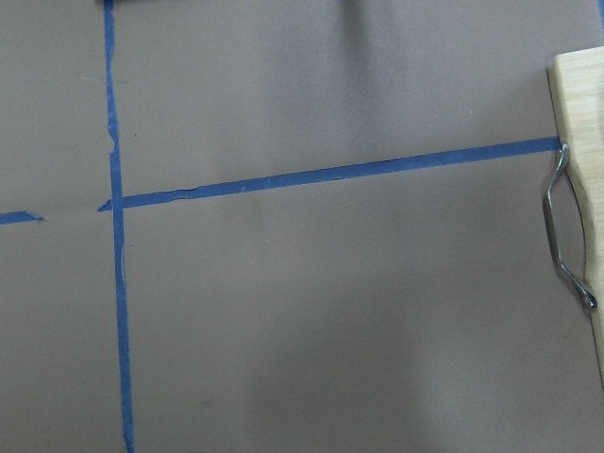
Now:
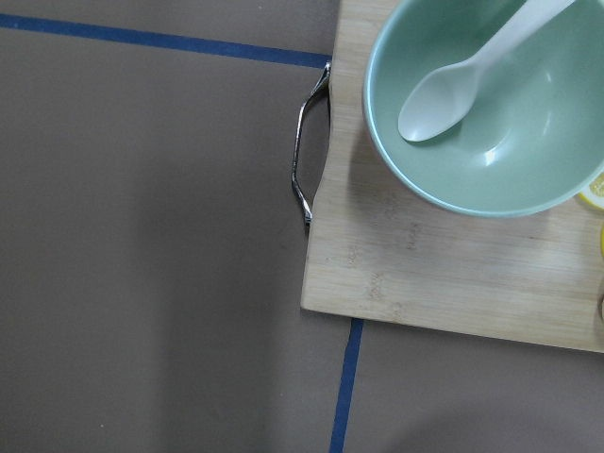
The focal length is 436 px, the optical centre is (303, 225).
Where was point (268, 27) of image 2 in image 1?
[484, 127]
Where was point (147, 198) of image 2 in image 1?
[405, 320]
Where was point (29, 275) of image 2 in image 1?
[301, 425]
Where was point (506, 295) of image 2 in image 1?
out of view
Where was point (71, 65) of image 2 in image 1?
[299, 211]
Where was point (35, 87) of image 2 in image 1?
[269, 239]
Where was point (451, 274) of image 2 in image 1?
out of view
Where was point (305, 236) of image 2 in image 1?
[586, 322]
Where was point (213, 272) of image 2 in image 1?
[496, 382]
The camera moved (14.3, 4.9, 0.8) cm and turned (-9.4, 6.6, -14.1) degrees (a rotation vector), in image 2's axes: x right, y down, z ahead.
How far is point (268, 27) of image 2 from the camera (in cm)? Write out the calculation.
Same point in image 1: (484, 127)
Lens distortion: small
Without the rotation = (484, 127) rotated by (9.4, -6.6, 14.1) degrees = (461, 97)
Shift in x = 461 - 268 = 193 px
Pixels from centre = 461 - 303 = 158 px
Depth = (focal length × move right - pixels from centre × move ahead) / shift = (436 × 14.3 - 158 × 0.8) / 193 = (6234.8 - 126.4) / 193 = 6108.4 / 193 = 31.6 cm
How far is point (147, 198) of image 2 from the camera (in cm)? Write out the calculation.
Same point in image 1: (405, 320)
Lens distortion: small
Without the rotation = (405, 320) rotated by (9.4, -6.6, 14.1) degrees = (335, 262)
Shift in x = 335 - 147 = 188 px
Pixels from centre = 335 - 303 = 32 px
Depth = (focal length × move right - pixels from centre × move ahead) / shift = (436 × 14.3 - 32 × 0.8) / 188 = (6234.8 - 25.6) / 188 = 6209.2 / 188 = 33.0 cm
